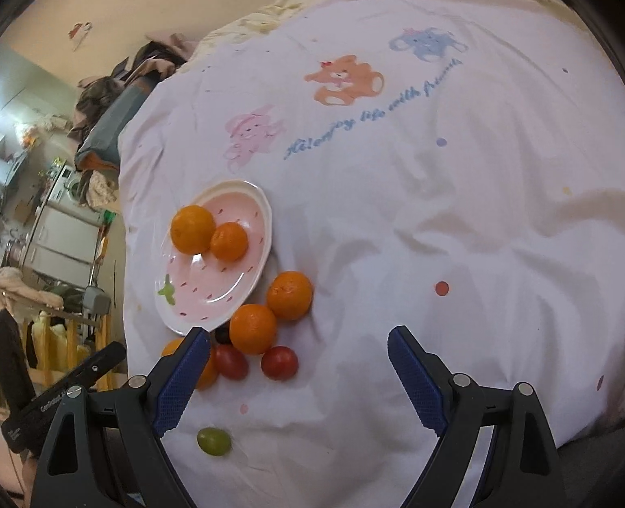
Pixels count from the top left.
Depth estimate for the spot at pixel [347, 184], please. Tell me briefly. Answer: Close to 0.237 meters.
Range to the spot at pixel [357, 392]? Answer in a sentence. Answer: It's 0.157 meters away.
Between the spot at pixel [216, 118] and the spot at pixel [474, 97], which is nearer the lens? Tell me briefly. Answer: The spot at pixel [474, 97], I think.
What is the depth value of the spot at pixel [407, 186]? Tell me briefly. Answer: Around 0.210 meters.
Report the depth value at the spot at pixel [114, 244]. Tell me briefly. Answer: Roughly 1.702 meters from the viewpoint.
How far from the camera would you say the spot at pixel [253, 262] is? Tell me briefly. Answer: 0.264 meters.
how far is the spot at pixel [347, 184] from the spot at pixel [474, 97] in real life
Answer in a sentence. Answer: It comes to 0.182 meters.
